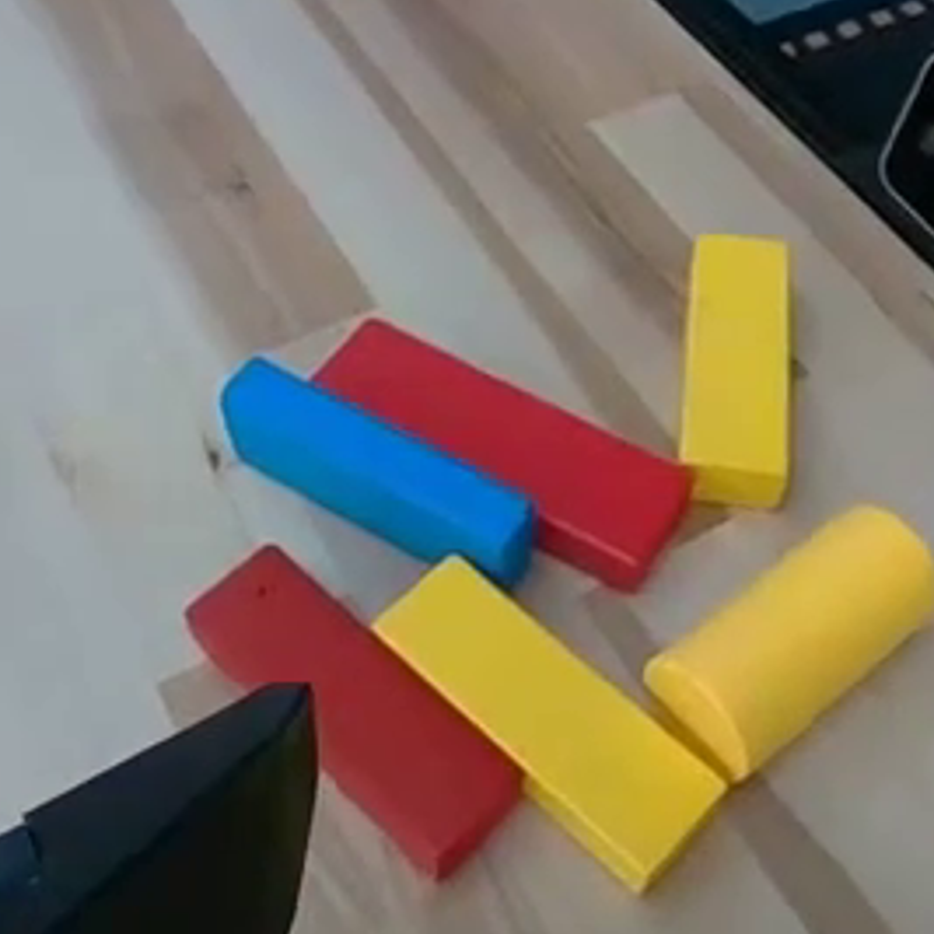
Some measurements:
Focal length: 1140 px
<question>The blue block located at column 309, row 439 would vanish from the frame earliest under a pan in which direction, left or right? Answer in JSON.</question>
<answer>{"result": "right"}</answer>
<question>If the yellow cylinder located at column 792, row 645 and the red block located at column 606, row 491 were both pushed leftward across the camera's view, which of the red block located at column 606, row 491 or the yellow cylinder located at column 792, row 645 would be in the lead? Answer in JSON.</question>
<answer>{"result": "the red block"}</answer>
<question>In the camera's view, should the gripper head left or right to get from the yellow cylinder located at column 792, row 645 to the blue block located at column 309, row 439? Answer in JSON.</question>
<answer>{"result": "left"}</answer>
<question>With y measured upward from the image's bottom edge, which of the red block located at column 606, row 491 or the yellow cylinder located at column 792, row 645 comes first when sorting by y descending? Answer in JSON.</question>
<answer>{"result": "the red block"}</answer>
